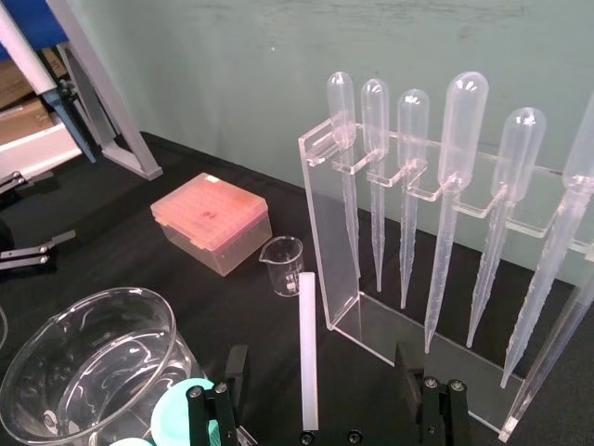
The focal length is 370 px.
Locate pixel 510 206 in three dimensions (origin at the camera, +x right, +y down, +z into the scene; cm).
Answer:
(8.9, -0.9, 15.4)

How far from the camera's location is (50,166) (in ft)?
4.718

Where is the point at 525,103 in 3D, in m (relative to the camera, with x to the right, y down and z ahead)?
(0.311, -0.173, 0.500)

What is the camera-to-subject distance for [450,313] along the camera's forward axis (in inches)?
12.62

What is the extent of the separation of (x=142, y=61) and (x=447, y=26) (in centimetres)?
95.7

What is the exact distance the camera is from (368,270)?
370mm

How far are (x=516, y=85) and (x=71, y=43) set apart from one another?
1.950ft

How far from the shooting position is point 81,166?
65.0cm

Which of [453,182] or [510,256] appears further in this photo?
[510,256]

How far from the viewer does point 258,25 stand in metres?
0.730

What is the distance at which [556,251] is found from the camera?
15.9 centimetres

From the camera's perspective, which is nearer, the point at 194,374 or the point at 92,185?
the point at 194,374

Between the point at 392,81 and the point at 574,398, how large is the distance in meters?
0.514

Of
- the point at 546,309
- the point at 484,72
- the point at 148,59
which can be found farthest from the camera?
the point at 148,59

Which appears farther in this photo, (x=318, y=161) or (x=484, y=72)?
(x=484, y=72)

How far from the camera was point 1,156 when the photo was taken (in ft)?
4.401

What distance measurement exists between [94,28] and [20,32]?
95.2cm

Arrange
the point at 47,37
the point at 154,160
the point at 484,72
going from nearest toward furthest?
1. the point at 47,37
2. the point at 484,72
3. the point at 154,160

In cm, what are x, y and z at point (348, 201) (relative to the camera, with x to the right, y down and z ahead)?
(3.1, -1.8, 24.1)

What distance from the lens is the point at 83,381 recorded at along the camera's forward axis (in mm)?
237

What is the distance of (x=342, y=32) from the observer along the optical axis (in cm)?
61.8

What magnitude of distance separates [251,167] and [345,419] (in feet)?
2.885

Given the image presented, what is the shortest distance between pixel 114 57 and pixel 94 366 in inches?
50.52
